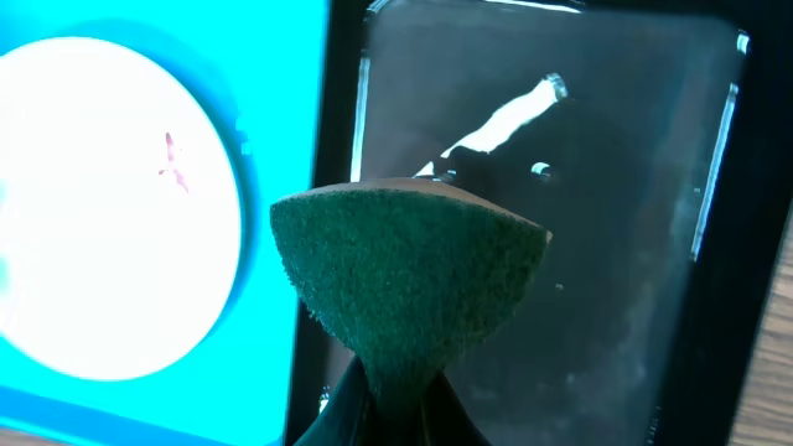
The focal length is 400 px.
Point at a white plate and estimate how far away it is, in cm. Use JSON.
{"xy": [119, 234], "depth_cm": 23.8}
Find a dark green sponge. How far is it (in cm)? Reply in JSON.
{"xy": [411, 259], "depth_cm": 6.8}
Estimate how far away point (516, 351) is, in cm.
21.1
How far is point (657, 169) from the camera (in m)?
0.19
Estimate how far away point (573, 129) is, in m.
0.19
